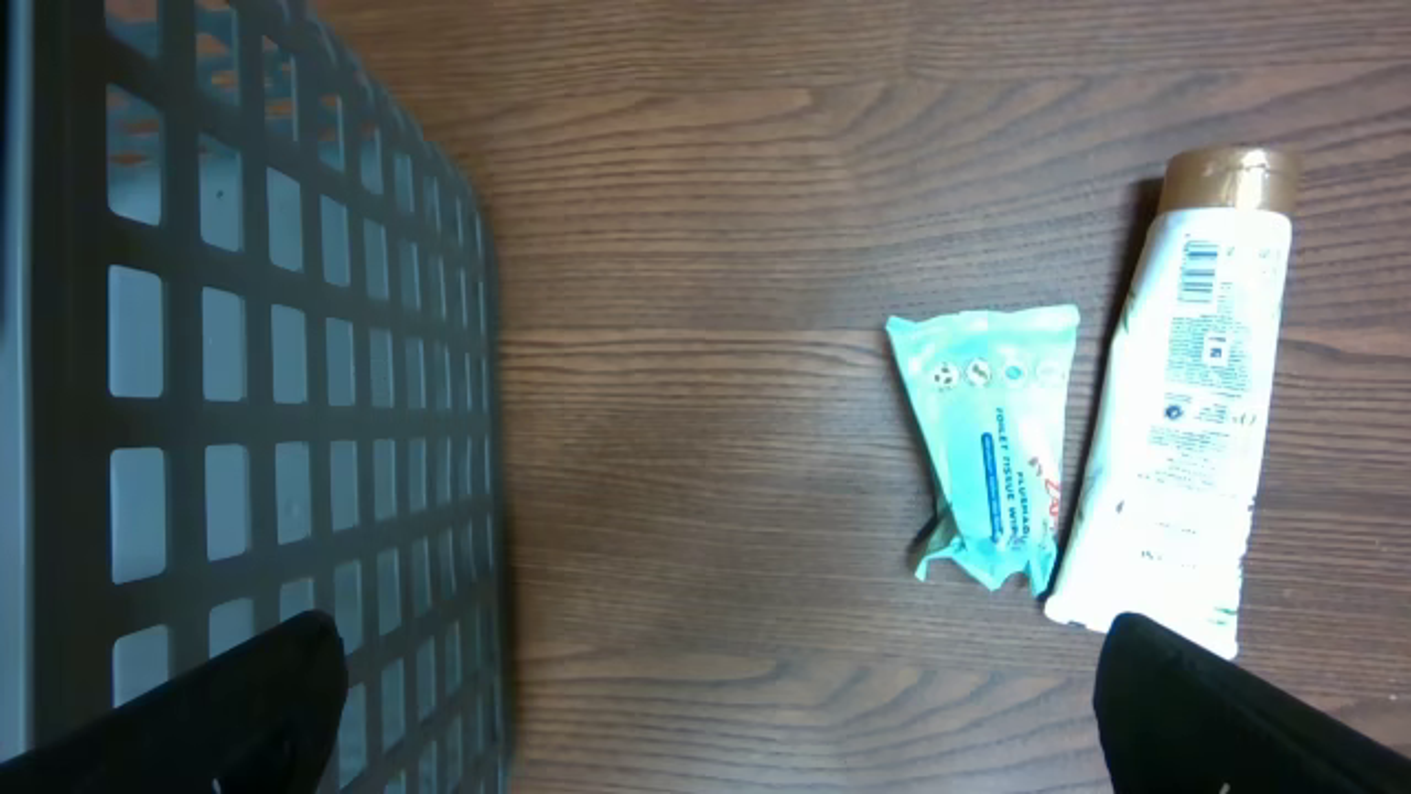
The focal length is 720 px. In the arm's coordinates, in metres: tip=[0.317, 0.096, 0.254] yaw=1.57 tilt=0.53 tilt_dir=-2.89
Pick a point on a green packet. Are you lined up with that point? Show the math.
Green packet: at (982, 360)
Where the gripper would land: (784, 499)
Gap right in the image ≈ 0.088 m
Gap up in the image ≈ 0.065 m
Image right, in the arm's axes = (cos(yaw), sin(yaw)) = (cos(1.57), sin(1.57)) = (0.001, 1.000)
Image up, in the arm's axes = (-sin(yaw), cos(yaw)) = (-1.000, 0.001)
Move = gap right × image right + gap up × image up = 0.088 × (0.001, 1.000) + 0.065 × (-1.000, 0.001) = (-0.065, 0.088) m
New position = tip + move = (0.317, 0.096) + (-0.065, 0.088) = (0.252, 0.184) m
Length of the move = √((-0.065)² + 0.088²) = 0.109 m
Lined up (within 0.02 m)? 0.109 ≥ 0.02, so no
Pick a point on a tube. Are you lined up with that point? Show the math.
Tube: at (1154, 563)
Where the gripper would land: (784, 499)
Gap right in the image ≈ 0.160 m
Gap up in the image ≈ -0.022 m
Image right, in the arm's axes = (cos(yaw), sin(yaw)) = (cos(1.57), sin(1.57)) = (0.001, 1.000)
Image up, in the arm's axes = (-sin(yaw), cos(yaw)) = (-1.000, 0.001)
Move = gap right × image right + gap up × image up = 0.160 × (0.001, 1.000) + (-0.022) × (-1.000, 0.001) = (0.022, 0.160) m
New position = tip + move = (0.317, 0.096) + (0.022, 0.160) = (0.339, 0.256) m
Length of the move = √(0.022² + 0.160²) = 0.162 m
Lined up (within 0.02 m)? 0.162 ≥ 0.02, so no
